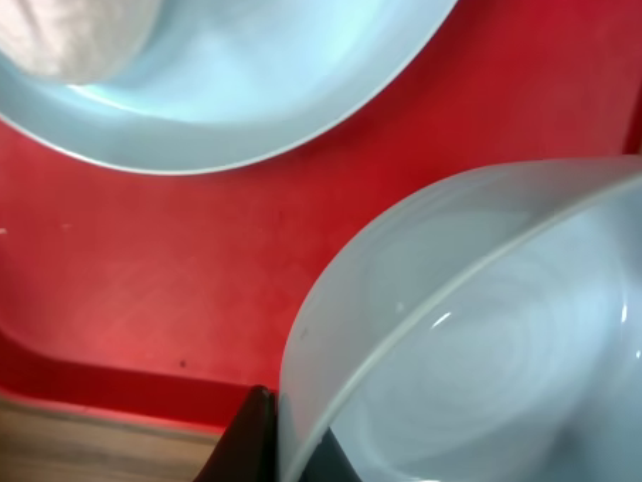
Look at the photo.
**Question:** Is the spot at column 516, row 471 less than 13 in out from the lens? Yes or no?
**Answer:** yes

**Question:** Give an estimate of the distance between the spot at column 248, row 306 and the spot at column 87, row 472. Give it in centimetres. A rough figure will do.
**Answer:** I'd say 13 cm.

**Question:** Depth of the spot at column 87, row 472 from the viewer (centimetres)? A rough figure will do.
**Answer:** Its depth is about 21 cm.

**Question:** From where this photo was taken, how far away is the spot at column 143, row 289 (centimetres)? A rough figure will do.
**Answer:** Roughly 18 cm from the viewpoint.

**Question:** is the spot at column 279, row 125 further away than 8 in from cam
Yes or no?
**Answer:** no

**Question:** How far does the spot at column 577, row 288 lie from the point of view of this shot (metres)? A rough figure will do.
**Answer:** Its depth is about 0.13 m.

